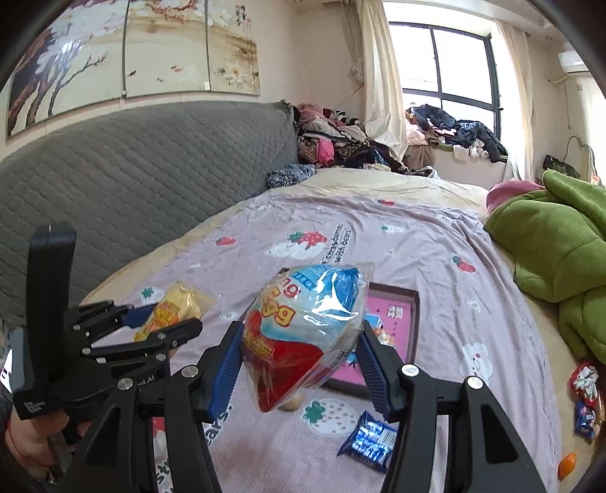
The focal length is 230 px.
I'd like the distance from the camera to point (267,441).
Roughly 23.1cm.

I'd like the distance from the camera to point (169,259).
Roughly 66.2cm.

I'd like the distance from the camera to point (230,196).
Roughly 110.6cm.

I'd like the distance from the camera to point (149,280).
Roughly 55.3cm.

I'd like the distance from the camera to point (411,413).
Roughly 5.4cm.

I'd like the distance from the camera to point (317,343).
Roughly 8.9cm.

